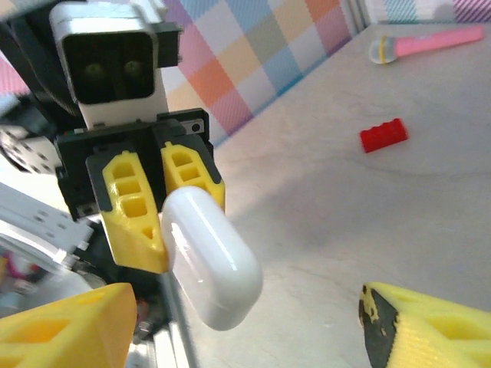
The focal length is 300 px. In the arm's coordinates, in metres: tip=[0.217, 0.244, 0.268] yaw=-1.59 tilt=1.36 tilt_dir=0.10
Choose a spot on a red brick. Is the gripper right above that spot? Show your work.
Red brick: at (383, 135)
Where the gripper would land: below the picture
Error right in the picture ≈ 0.112 m
Error up in the picture ≈ 0.344 m
Picture right, in the arm's axes = (cos(yaw), sin(yaw)) = (cos(-1.59), sin(-1.59)) = (-0.019, -1.000)
Picture up, in the arm's axes = (-sin(yaw), cos(yaw)) = (1.000, -0.019)
Move = error right × picture right + error up × picture up = 0.112 × (-0.019, -1.000) + 0.344 × (1.000, -0.019) = (0.342, -0.119) m
Goal = tip + move = (0.217, 0.244) + (0.342, -0.119) = (0.559, 0.125) m
Length of the move = √(0.342² + (-0.119)²) = 0.362 m
Lined up (within 0.02 m)? 0.362 ≥ 0.02, so no
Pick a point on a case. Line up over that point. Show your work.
Case: at (211, 257)
Where the gripper would land: below the picture
Error right in the picture ≈ -0.012 m
Error up in the picture ≈ 0.018 m
Picture right, in the arm's axes = (cos(yaw), sin(yaw)) = (cos(-1.59), sin(-1.59)) = (-0.019, -1.000)
Picture up, in the arm's axes = (-sin(yaw), cos(yaw)) = (1.000, -0.019)
Move = error right × picture right + error up × picture up = -0.012 × (-0.019, -1.000) + 0.018 × (1.000, -0.019) = (0.018, 0.012) m
Goal = tip + move = (0.217, 0.244) + (0.018, 0.012) = (0.235, 0.256) m
Length of the move = √(0.018² + 0.012²) = 0.022 m
Lined up already (within 0.02 m)? 0.022 ≥ 0.02, so no
